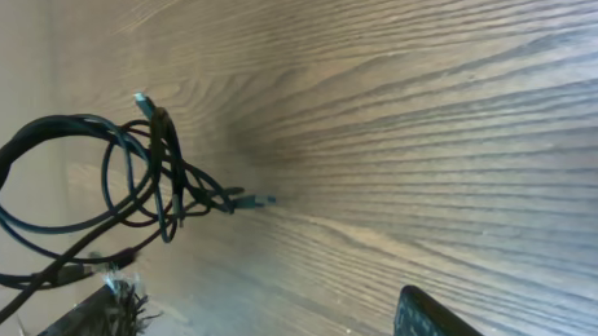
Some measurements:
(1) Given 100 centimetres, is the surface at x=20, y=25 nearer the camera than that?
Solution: yes
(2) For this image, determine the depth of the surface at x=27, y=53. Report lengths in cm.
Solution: Somewhere near 76.3 centimetres.
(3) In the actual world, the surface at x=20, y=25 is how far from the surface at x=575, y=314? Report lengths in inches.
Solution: About 36.1 inches, straight-line.
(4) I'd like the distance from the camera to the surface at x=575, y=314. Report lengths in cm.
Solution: About 22.1 centimetres.
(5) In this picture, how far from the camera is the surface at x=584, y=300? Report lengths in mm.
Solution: Maybe 217 millimetres.
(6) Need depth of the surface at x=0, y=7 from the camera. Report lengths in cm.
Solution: The camera is 72.1 centimetres from the surface at x=0, y=7.
